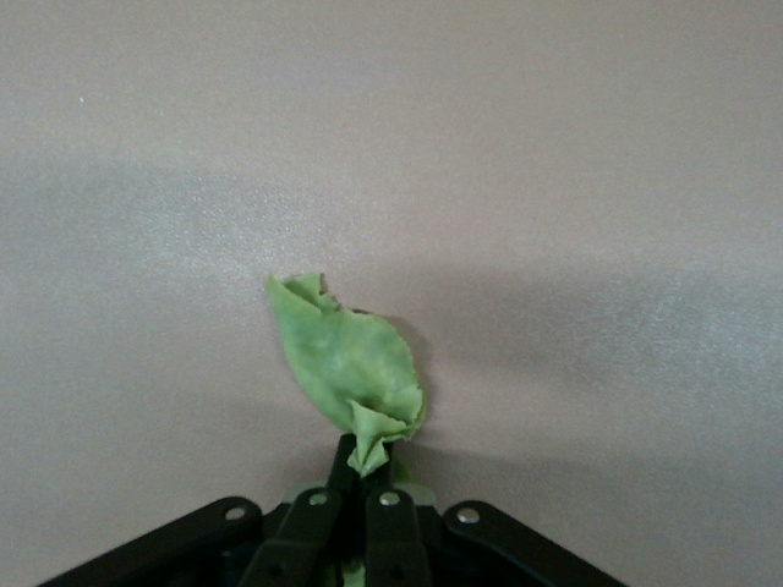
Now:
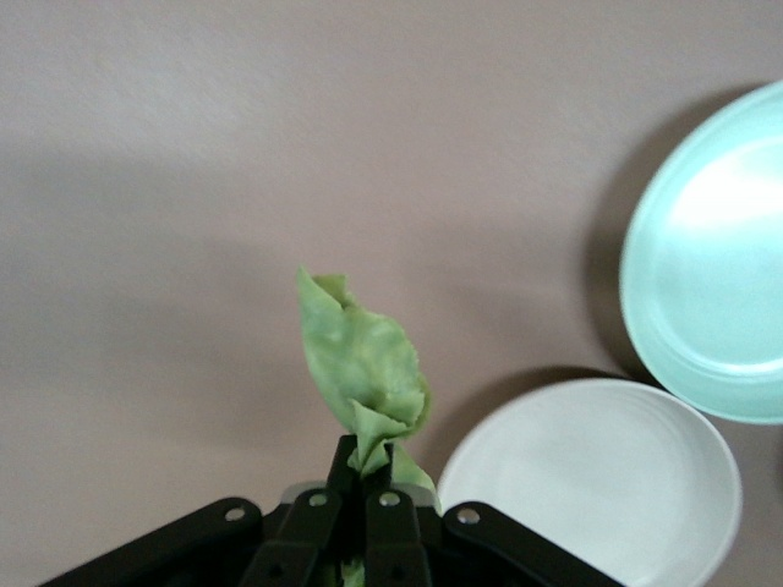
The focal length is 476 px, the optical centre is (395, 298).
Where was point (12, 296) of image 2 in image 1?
out of view
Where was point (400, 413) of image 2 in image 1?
moved
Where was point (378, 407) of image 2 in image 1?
moved
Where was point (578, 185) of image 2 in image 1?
out of view
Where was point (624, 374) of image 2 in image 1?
out of view
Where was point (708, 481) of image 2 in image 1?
out of view
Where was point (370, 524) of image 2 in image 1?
on the gripper
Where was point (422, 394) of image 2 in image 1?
moved
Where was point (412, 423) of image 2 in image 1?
moved
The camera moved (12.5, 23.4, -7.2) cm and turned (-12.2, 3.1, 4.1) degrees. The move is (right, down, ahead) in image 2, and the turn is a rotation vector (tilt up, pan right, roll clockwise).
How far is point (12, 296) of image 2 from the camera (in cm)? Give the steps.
In image 1: out of view, so can't triangulate
Depth ≈ 29.7 cm
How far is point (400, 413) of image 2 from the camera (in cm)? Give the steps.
In image 1: it moved, so can't triangulate
Depth ≈ 14.9 cm
